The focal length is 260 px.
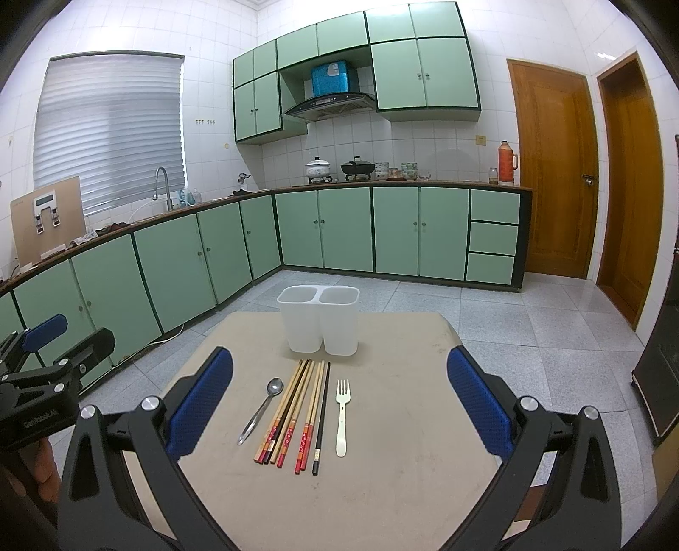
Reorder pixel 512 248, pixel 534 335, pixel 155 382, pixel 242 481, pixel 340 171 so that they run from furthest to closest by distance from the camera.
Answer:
pixel 340 171
pixel 512 248
pixel 534 335
pixel 155 382
pixel 242 481

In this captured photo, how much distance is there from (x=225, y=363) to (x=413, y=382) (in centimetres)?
38.3

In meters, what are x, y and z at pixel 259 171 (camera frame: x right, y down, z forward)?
(-0.935, -1.217, 2.718)

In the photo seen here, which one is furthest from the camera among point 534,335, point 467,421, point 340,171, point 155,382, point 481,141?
point 340,171

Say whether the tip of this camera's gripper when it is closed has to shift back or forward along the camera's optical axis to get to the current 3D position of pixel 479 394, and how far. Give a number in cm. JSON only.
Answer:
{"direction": "back", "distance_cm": 4.6}

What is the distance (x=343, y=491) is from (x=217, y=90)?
3.00 meters

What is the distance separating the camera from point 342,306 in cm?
45.0

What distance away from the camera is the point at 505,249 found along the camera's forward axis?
5.153 ft

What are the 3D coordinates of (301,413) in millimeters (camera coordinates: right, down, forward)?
(-62, 216, 369)

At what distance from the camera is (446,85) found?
4.483 ft

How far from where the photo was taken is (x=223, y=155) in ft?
7.28

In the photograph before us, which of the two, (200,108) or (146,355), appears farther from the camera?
(200,108)

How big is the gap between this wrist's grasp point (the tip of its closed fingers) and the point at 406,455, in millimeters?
269

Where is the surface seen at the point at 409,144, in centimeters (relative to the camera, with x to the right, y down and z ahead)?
(61.6, -118.5, 205.6)

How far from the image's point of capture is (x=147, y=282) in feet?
4.09

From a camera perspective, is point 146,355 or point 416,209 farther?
point 416,209

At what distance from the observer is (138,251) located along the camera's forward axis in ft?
3.86

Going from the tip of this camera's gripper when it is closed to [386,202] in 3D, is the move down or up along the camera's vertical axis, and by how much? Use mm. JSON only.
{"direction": "up", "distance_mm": 584}

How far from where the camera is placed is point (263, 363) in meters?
0.49

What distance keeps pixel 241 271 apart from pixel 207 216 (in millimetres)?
547

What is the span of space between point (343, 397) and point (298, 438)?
0.11 m

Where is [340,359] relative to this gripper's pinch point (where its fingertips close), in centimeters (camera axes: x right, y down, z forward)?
(-0.1, 12.4, 36.0)

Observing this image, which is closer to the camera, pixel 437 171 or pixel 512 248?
pixel 512 248

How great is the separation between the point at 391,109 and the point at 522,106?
3.972 feet

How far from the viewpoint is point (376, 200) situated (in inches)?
73.56

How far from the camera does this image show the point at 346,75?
1.75 m

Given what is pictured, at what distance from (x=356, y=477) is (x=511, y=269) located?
1.84 m
